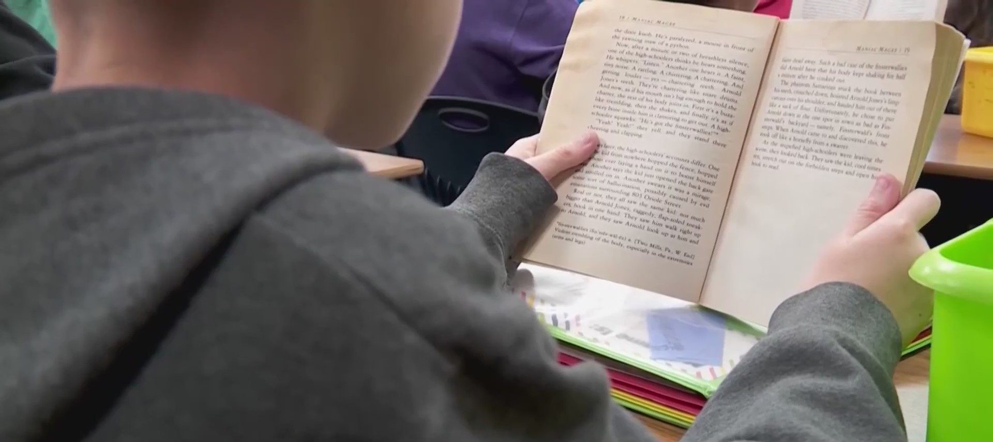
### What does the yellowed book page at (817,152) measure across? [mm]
96 millimeters

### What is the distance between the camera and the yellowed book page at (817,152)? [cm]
69.7 centimeters

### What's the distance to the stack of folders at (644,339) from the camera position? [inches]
27.4 inches

